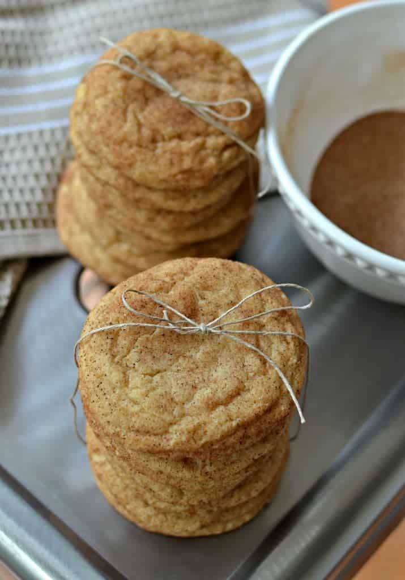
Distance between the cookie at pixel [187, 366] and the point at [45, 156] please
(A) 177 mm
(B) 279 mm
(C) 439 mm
A
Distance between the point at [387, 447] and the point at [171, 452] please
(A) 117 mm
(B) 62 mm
A
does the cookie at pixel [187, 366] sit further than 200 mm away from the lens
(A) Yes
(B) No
A
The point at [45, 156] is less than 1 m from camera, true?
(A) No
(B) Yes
B
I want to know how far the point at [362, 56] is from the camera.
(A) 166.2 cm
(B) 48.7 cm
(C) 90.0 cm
B
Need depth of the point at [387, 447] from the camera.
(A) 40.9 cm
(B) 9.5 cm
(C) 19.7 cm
A
